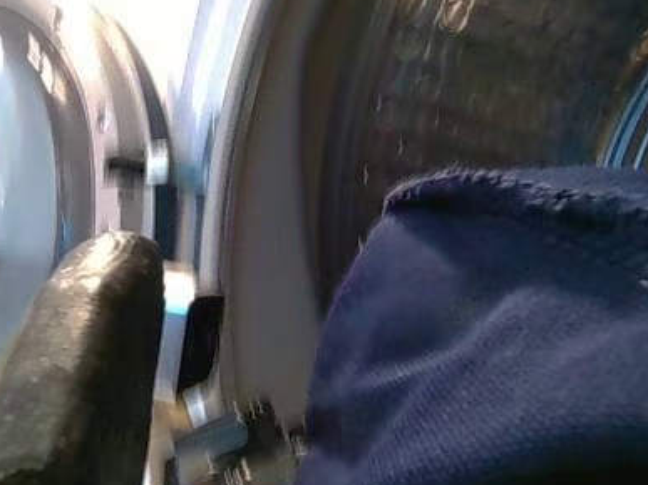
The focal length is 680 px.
Pixel x=538, y=62: more than 0.2 m from the lens or not? Write 1 for yes and 0 for no.
Answer: 1
How far is pixel x=270, y=52 from me, looking through this camera?
Answer: 0.345 m
Distance of the cloth located at x=531, y=393 relative to pixel x=81, y=137?
Answer: 0.340 m
Work out how far the cloth located at x=531, y=393 is from the camera's viewpoint.
Answer: 0.074 m
am i right that pixel x=494, y=365 is further from camera than pixel x=215, y=17
Write 1 for yes and 0 for no.
Answer: 0
how far away is pixel x=285, y=84 from the camera in this shot
Answer: 0.363 m
